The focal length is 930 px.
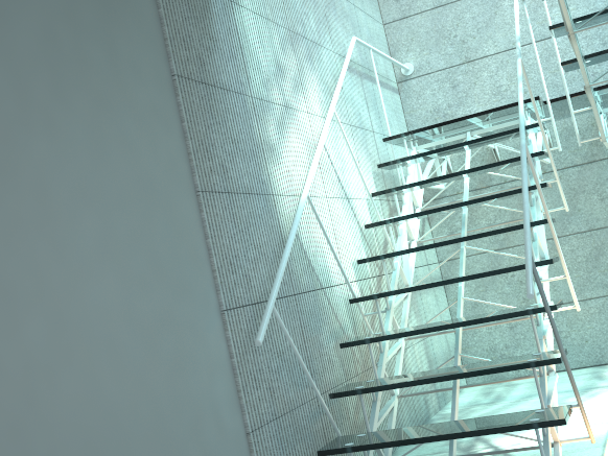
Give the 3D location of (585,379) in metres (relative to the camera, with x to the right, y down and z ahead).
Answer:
(1.58, 0.85, 5.37)

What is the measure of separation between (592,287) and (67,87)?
13.6 feet

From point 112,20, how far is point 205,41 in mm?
640

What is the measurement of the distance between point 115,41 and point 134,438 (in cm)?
119

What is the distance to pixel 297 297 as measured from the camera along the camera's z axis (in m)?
3.66

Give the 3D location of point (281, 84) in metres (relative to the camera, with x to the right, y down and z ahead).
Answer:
(-0.10, -0.63, 4.05)

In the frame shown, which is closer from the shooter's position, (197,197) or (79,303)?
(79,303)

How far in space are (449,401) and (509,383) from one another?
1.57 feet

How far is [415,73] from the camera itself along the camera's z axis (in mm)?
6129

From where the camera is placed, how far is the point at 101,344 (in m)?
2.36

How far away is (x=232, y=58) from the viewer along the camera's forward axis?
141 inches

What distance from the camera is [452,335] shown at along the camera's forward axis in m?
6.00

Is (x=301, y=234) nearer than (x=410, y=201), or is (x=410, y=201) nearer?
(x=301, y=234)

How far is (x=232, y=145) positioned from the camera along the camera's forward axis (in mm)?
3400

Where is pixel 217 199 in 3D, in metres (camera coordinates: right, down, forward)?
(-0.30, -0.10, 3.18)

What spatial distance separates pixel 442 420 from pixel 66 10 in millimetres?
3221

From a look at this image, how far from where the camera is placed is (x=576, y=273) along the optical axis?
5.81 metres

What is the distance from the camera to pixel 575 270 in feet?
19.1

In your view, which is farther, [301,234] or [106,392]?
[301,234]

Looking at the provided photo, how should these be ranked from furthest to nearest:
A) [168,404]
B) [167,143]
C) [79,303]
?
1. [167,143]
2. [168,404]
3. [79,303]

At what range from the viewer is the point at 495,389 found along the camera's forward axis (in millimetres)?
5655

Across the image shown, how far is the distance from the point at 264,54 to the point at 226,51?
410 mm

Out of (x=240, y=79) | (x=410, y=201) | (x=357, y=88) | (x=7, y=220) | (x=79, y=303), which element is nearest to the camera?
(x=7, y=220)
